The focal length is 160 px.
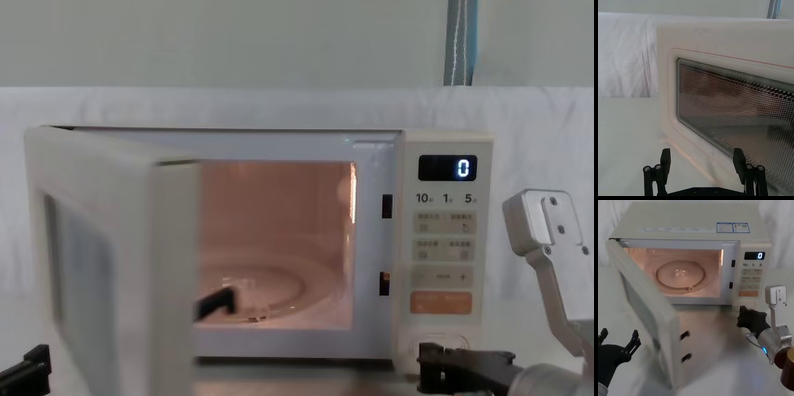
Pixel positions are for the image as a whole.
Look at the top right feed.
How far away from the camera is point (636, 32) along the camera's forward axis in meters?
0.601

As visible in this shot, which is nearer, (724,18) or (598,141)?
(598,141)

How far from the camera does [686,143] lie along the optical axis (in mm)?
318

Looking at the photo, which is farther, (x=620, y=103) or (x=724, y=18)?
(x=724, y=18)

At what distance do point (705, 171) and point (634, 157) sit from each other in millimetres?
151

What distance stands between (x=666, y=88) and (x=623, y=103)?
0.318 metres

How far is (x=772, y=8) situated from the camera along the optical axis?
0.859m

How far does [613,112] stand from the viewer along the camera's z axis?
1.649ft

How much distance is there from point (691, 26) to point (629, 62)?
0.483 metres

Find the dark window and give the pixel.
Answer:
(744, 122)

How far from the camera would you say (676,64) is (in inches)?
11.21

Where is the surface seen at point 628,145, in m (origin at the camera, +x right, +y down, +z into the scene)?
(-0.154, 0.110, 0.366)

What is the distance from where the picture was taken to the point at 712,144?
26.3 centimetres

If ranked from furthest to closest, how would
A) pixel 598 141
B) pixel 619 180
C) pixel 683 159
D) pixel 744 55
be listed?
pixel 598 141, pixel 683 159, pixel 619 180, pixel 744 55

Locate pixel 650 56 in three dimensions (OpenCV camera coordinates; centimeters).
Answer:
(-18.3, -16.4, 64.2)

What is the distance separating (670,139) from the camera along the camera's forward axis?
369 mm

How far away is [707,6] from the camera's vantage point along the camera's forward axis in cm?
83.2

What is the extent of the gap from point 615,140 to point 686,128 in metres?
0.198
